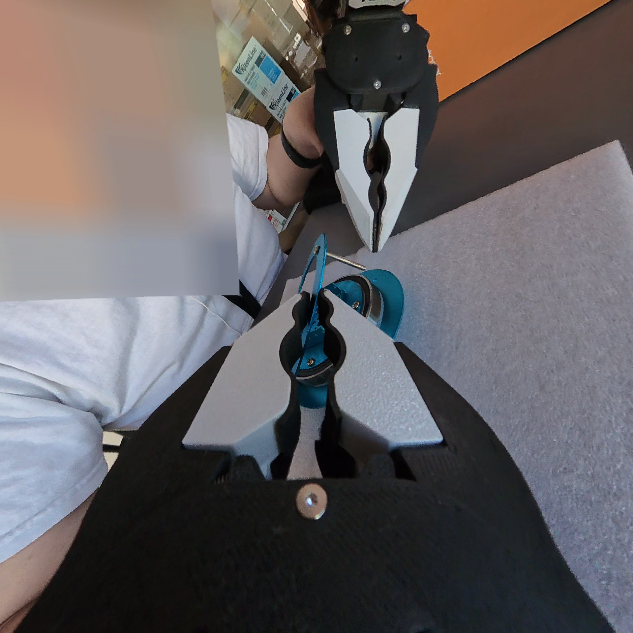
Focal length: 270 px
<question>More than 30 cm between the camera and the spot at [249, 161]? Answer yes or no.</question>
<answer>Yes</answer>
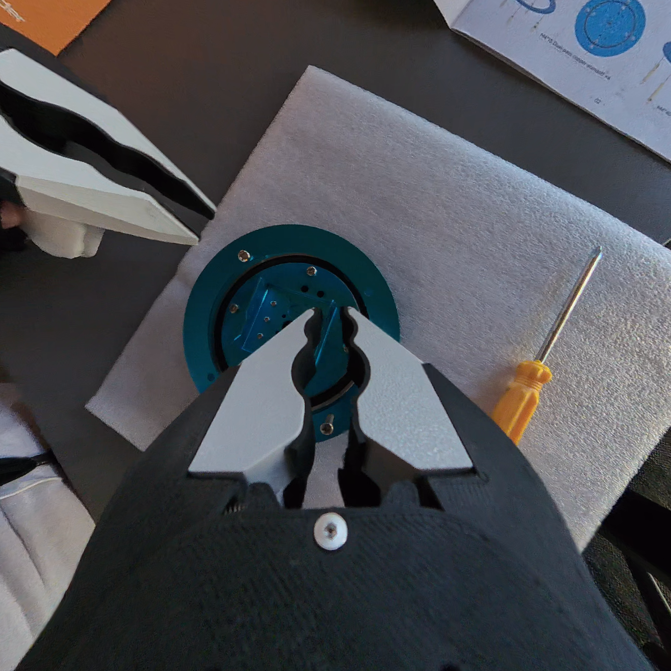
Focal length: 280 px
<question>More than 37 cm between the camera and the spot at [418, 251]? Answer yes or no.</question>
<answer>No</answer>
